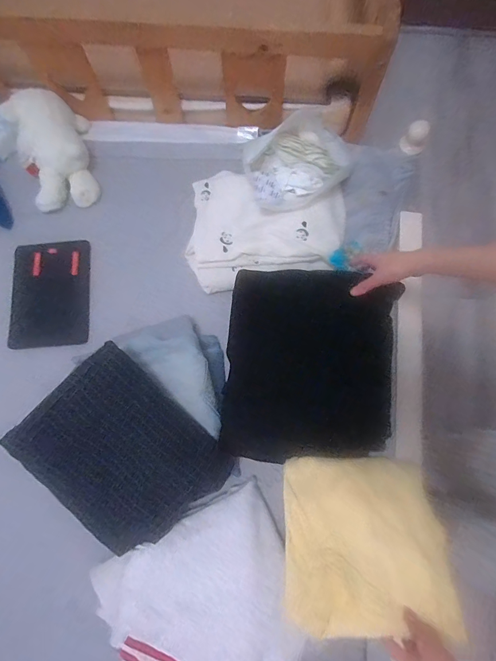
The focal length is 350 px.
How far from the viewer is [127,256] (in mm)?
814

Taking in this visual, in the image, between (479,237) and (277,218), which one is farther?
(479,237)

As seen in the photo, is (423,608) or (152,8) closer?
(423,608)

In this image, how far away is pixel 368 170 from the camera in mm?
810

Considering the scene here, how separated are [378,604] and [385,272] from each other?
1.608ft

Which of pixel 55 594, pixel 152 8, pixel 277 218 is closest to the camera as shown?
pixel 277 218

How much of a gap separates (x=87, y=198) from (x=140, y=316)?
310mm

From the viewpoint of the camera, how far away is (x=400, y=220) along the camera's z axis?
74.7cm

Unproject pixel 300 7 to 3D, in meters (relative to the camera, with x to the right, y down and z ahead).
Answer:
(0.173, -1.062, 1.140)

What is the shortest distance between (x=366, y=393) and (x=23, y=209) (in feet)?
2.89

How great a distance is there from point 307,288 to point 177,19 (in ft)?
4.18

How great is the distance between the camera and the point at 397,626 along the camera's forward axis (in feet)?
1.64

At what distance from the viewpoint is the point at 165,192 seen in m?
0.84

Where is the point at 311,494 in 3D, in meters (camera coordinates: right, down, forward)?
(0.108, 0.278, 0.598)

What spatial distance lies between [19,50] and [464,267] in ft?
3.20

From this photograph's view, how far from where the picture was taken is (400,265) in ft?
1.71

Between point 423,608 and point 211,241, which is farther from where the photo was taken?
point 211,241

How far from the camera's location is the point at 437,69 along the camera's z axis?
1.36 m

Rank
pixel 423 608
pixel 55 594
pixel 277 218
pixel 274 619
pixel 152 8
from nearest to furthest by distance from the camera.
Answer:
pixel 423 608 < pixel 274 619 < pixel 277 218 < pixel 55 594 < pixel 152 8

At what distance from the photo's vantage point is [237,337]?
0.68 meters

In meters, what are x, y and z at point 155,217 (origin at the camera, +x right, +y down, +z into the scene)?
(-0.220, -0.269, 0.824)

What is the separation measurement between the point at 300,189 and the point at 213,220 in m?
0.20

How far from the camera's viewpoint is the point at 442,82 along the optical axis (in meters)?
1.38
